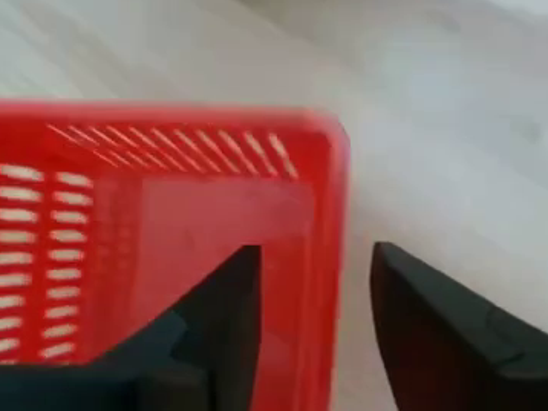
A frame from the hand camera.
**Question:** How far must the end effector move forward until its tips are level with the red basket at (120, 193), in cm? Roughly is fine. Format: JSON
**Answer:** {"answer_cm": 10}

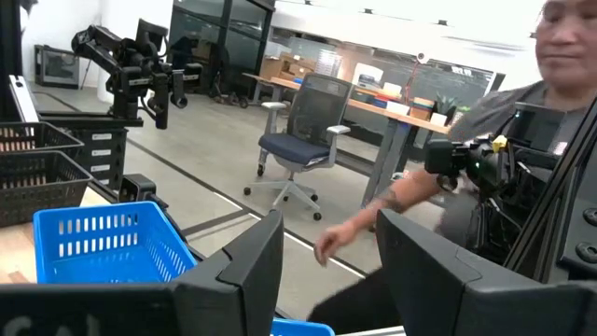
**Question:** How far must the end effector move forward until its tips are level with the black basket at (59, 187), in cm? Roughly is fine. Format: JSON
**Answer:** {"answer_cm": 25}

